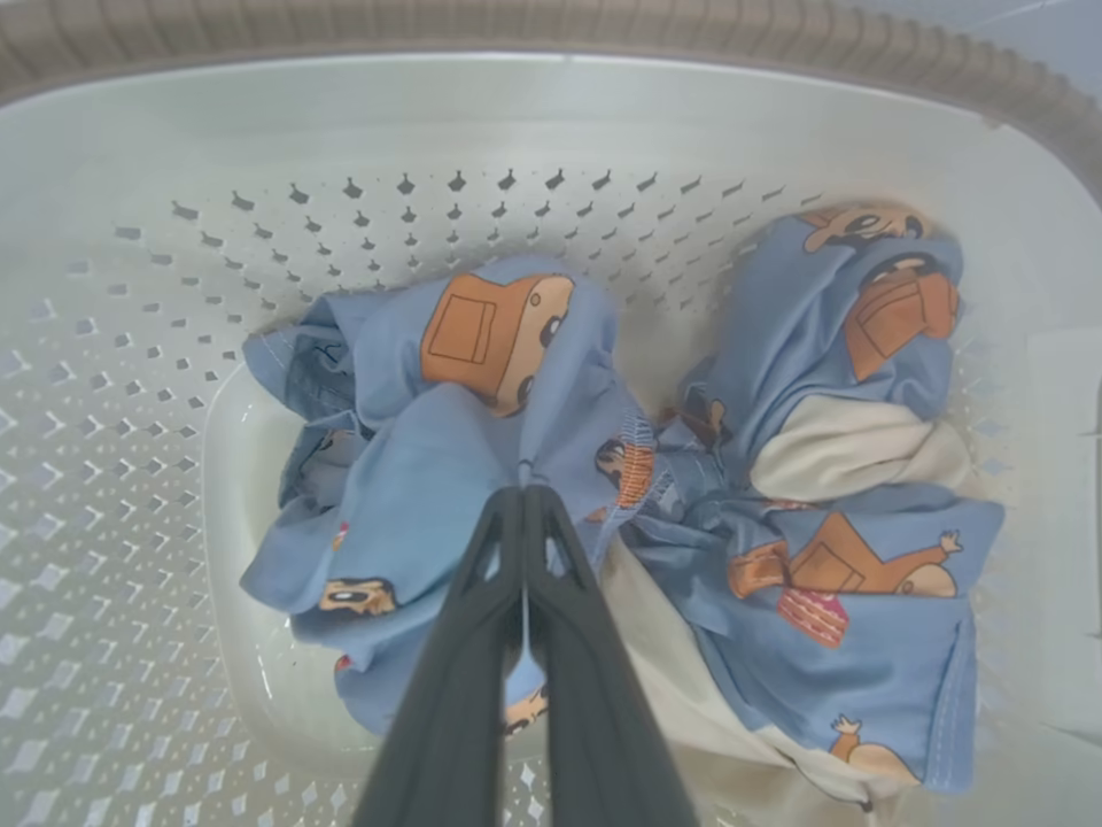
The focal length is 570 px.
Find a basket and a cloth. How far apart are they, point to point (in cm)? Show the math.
Basket: pixel (69, 225), depth: about 10.7 cm
Cloth: pixel (814, 581), depth: about 14.5 cm
Offset across the image: about 18.2 cm
Depth offset = 14.5 - 10.7 = 3.8 cm
Distance = sqrt(offset across the image^2 + depth offset^2) = sqrt(18.2^2 + 3.8^2) = 18.6 cm
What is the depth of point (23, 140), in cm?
8.7
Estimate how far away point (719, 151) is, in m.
0.131
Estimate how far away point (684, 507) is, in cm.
18.4
